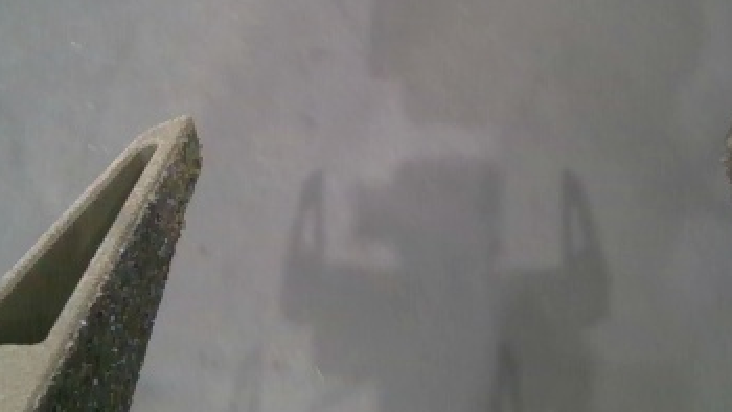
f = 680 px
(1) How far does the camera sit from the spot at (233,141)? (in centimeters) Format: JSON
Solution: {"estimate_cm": 28.6}
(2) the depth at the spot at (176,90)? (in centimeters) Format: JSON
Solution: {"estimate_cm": 28.7}
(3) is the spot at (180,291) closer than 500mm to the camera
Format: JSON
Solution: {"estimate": true}
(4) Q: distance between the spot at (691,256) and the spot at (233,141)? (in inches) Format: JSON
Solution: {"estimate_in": 7.7}
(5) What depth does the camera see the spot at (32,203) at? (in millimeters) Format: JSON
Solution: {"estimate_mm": 296}
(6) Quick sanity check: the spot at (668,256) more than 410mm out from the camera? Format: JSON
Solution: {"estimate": false}
